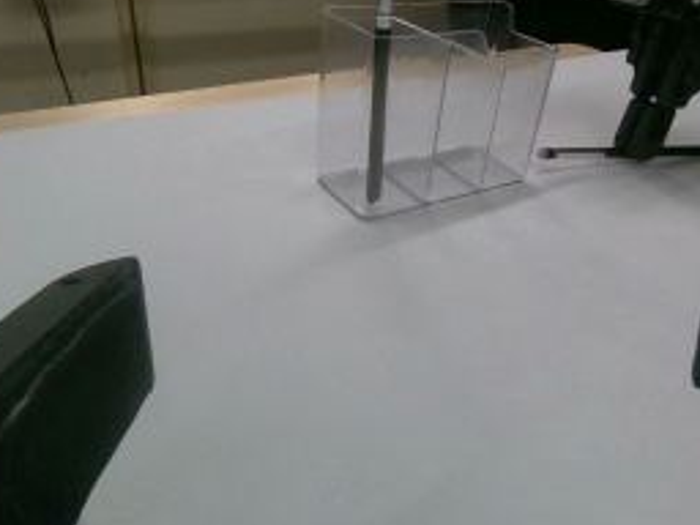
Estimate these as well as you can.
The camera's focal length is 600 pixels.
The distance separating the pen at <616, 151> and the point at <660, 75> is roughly 6 cm.
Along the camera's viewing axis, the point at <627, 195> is 37 cm out.
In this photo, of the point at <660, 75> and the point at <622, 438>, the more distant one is the point at <660, 75>.
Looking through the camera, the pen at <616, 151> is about 41 cm away.
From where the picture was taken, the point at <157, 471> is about 20 cm away.
